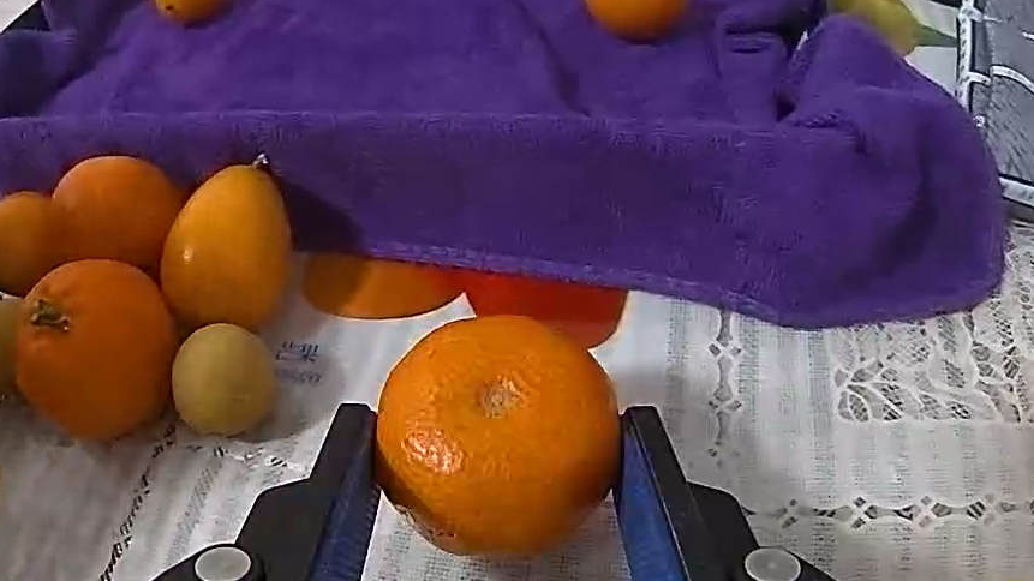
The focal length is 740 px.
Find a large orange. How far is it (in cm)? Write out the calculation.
Position in the image: (498, 441)
Endpoints: (376, 434), (619, 434)
Size in pixels = 619 - 376 = 243 px
Physical size ≈ 3.7 cm
Depth = focal length * physical size / size in pixels = 740 * 3.7 / 243 = 11.3 cm
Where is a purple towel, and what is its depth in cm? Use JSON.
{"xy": [412, 57], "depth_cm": 24.5}
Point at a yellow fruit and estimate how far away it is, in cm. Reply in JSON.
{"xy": [226, 251], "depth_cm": 16.1}
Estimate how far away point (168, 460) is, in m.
0.153
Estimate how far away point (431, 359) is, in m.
0.115
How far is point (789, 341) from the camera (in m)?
0.152
